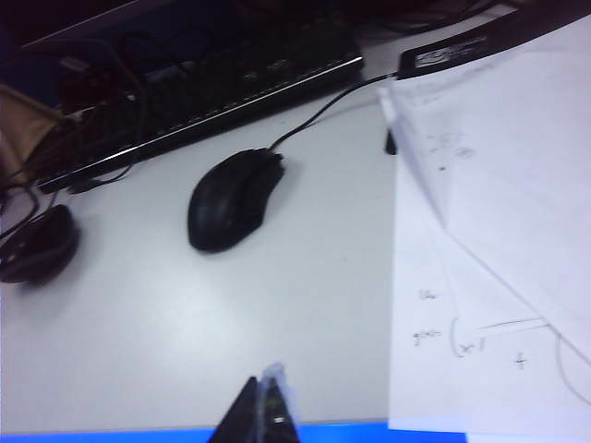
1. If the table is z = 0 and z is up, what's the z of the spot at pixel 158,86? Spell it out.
Four centimetres.
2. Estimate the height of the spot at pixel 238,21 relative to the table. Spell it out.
Six centimetres.
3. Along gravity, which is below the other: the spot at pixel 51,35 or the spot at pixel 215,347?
The spot at pixel 215,347.
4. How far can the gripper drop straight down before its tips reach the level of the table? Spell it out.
Twelve centimetres.
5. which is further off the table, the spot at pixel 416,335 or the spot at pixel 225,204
The spot at pixel 225,204.
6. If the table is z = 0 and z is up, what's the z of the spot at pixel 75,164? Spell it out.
Two centimetres.
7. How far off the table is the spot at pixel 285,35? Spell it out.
Five centimetres.
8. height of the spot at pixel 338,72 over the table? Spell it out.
Two centimetres.
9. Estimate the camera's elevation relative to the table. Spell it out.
Twenty-one centimetres.
